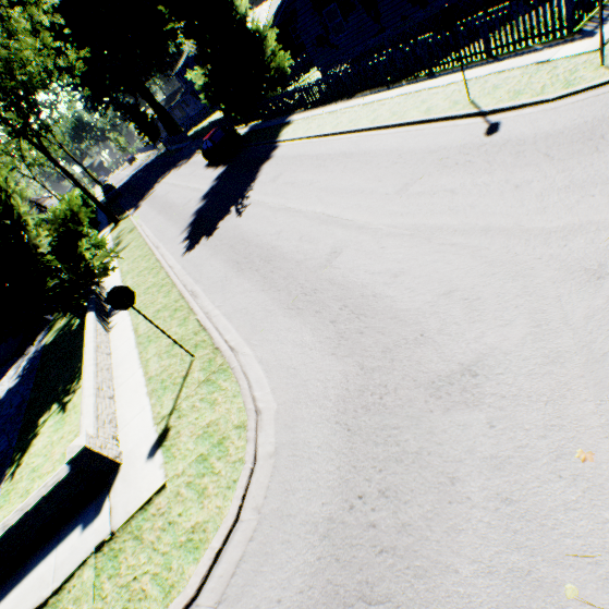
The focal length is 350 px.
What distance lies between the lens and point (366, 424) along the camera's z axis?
473cm

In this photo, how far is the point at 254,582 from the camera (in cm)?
412

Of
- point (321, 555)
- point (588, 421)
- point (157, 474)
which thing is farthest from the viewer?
point (157, 474)

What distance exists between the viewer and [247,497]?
4.96 meters

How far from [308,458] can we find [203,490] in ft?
6.02

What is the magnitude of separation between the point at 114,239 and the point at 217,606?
26101mm

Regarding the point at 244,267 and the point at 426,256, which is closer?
the point at 426,256

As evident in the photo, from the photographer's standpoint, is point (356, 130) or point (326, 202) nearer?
point (326, 202)

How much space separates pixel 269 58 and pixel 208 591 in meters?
29.0

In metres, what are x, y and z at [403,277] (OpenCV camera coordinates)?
(1.83, -0.50, 6.36)

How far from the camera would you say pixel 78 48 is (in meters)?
41.0

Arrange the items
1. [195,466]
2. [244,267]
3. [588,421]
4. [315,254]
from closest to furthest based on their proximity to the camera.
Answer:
[588,421] < [195,466] < [315,254] < [244,267]

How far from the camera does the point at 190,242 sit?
15.3 meters

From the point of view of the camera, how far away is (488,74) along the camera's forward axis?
1034 centimetres

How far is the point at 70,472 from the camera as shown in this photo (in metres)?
6.49

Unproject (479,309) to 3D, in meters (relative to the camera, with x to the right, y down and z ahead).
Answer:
(2.56, 0.08, 4.99)

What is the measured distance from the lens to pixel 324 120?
17013 millimetres

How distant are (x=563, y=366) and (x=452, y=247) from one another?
2898 mm

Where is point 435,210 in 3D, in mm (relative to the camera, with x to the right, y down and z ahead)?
(2753, -1969, 7245)

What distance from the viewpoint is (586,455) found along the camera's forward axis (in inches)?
127

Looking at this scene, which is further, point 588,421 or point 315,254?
point 315,254

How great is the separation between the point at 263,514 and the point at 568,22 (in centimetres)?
1370

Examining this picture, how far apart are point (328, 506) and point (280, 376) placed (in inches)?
97.7
